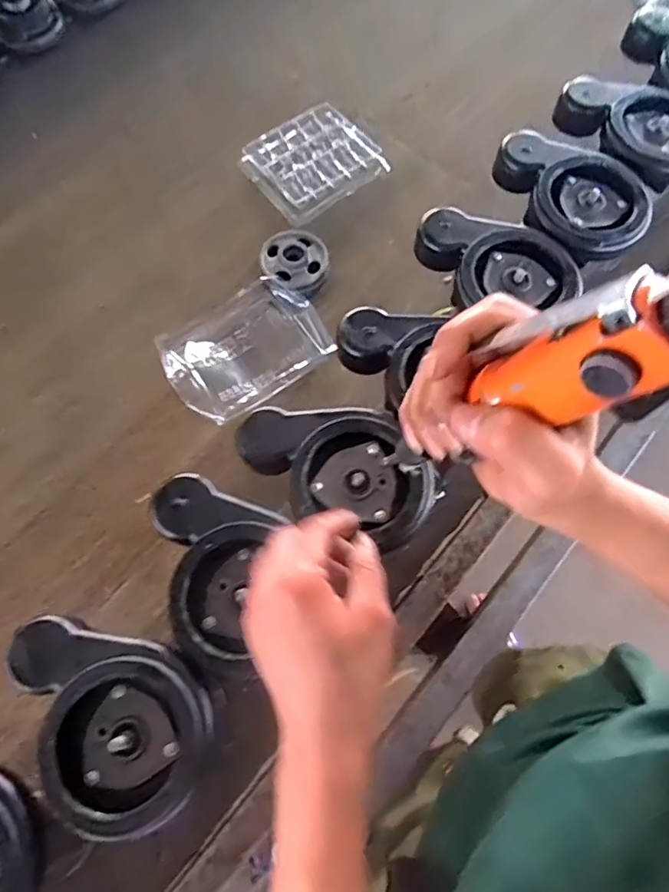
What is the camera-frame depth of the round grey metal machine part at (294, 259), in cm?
74.8
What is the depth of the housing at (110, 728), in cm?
40.8
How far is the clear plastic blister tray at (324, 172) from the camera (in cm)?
80.9
